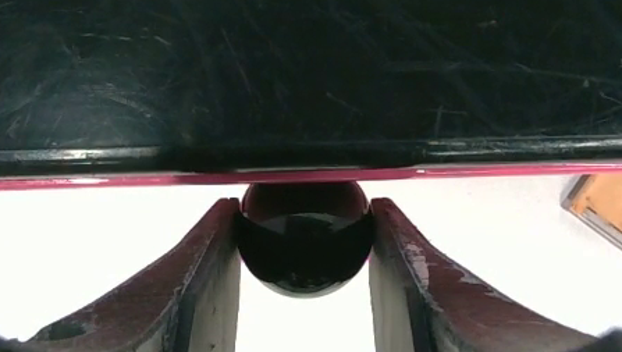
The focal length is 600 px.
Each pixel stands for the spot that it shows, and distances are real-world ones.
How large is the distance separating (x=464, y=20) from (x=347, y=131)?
0.03 metres

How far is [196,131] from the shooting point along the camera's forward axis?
100mm

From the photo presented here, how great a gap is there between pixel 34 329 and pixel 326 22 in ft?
0.81

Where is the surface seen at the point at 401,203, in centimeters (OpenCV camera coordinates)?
(4.3, 1.3, 28.7)

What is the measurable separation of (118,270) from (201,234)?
0.603ft

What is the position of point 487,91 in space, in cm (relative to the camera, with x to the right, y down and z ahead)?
(3.0, -1.5, 10.3)

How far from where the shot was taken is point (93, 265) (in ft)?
0.93

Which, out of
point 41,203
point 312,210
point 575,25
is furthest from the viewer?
point 41,203

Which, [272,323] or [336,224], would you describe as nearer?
[336,224]

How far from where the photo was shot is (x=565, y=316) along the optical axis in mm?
297

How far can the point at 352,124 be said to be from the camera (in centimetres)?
10.2

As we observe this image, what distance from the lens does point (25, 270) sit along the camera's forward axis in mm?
281

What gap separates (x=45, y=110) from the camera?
99 mm

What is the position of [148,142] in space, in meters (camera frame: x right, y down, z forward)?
(-0.027, -0.006, 0.100)

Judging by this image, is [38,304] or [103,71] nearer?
[103,71]

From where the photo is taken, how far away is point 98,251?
0.926 feet

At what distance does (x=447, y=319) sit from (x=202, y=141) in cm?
4.9

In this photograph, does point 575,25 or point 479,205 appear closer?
point 575,25

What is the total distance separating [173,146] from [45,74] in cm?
2.4

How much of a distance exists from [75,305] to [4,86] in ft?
0.69

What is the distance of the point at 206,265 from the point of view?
10.2 cm

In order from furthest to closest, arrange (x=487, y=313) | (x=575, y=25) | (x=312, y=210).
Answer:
(x=312, y=210), (x=575, y=25), (x=487, y=313)

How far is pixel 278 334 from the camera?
0.29 metres
